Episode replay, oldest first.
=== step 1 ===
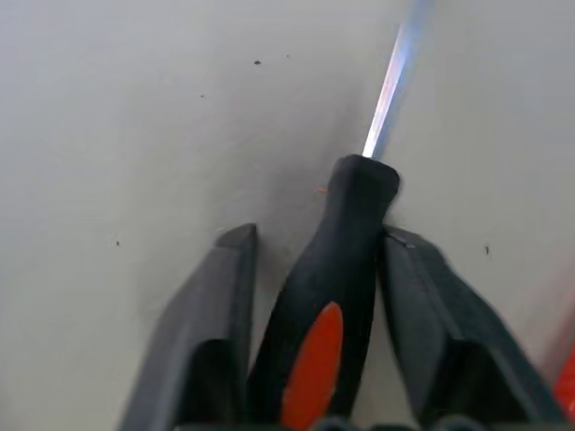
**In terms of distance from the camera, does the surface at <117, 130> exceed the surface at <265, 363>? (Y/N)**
Y

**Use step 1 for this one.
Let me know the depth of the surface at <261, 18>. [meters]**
0.114

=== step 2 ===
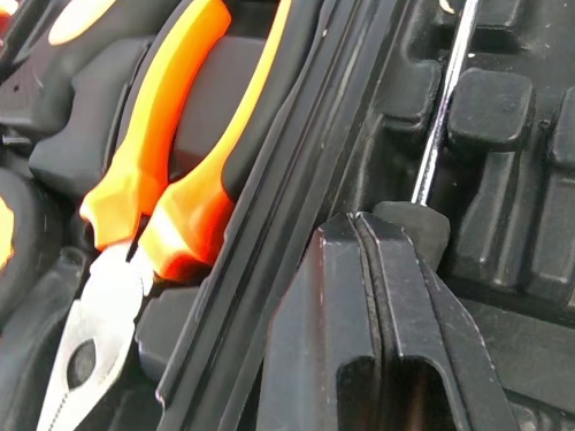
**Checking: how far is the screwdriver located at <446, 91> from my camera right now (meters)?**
0.098

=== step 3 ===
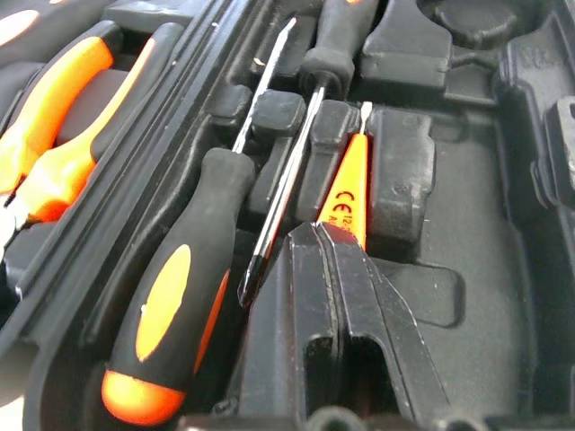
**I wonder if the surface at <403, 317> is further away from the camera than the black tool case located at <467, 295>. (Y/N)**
N

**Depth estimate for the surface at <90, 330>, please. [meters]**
0.093

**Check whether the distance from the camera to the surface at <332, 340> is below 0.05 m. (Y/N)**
N

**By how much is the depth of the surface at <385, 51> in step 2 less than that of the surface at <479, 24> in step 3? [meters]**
0.061

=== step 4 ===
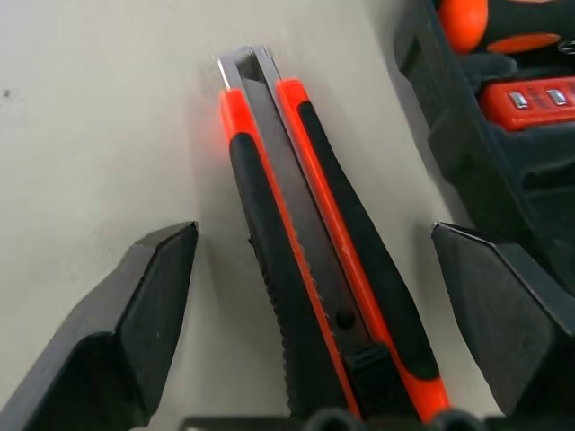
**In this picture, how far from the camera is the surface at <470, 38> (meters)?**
0.122

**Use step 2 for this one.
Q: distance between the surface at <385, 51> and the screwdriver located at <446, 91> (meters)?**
0.017

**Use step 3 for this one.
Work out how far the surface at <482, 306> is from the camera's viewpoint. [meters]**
0.111

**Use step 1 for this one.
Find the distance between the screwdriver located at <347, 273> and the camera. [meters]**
0.082

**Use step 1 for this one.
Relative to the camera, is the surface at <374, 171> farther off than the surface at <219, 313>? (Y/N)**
Y

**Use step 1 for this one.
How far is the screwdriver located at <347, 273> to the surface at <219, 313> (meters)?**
0.032

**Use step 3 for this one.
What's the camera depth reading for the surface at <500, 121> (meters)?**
0.141

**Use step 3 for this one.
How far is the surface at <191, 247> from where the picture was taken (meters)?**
0.101

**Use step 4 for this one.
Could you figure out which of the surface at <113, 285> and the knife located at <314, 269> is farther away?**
knife located at <314, 269>

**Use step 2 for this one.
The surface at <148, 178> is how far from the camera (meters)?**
0.116

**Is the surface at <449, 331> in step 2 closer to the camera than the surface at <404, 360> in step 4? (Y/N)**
Y

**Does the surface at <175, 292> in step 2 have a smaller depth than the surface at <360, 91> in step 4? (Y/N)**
Y

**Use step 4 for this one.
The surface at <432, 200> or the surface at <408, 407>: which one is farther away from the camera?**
surface at <432, 200>

